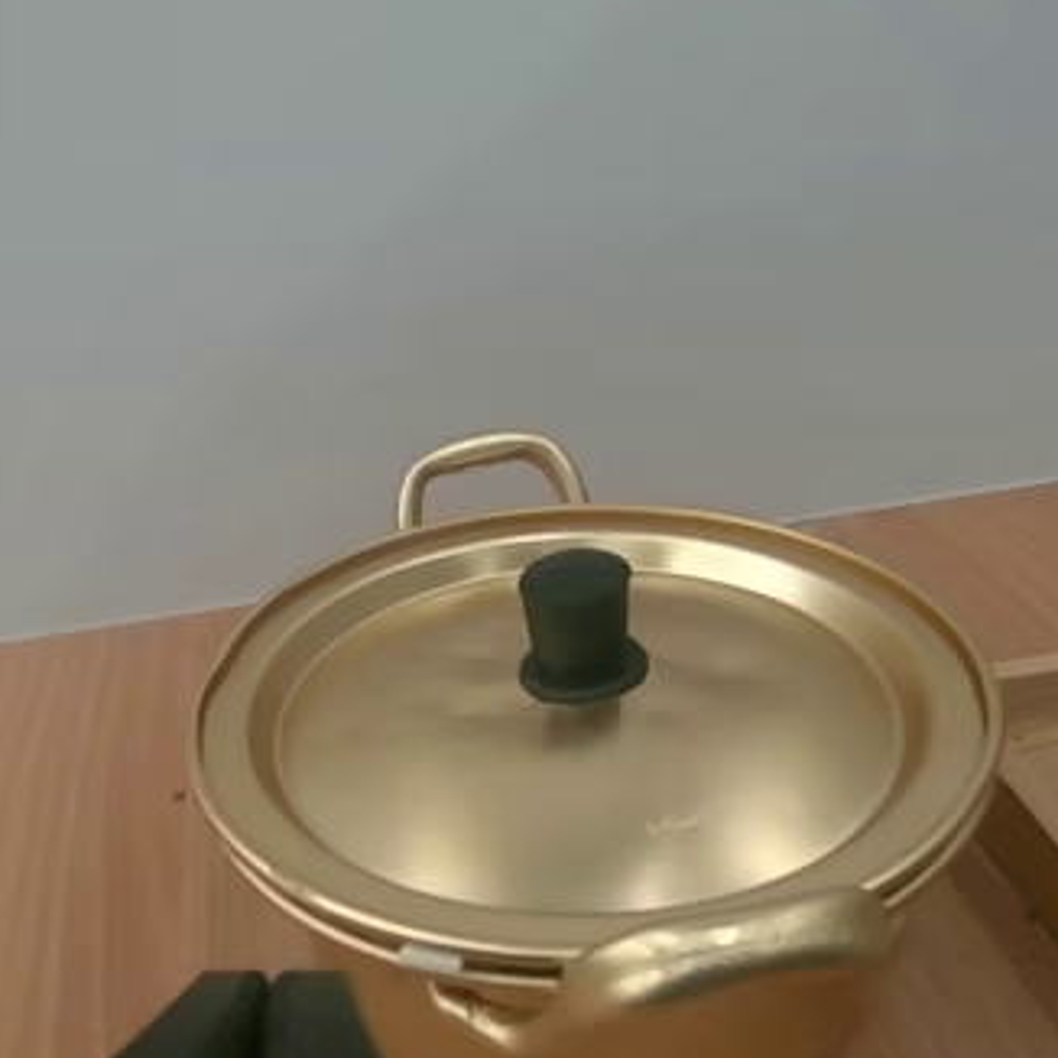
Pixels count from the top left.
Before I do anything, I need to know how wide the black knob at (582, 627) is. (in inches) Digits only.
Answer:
0.8
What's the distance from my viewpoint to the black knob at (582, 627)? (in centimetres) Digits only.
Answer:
25.7
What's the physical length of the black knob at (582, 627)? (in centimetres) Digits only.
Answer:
3.2
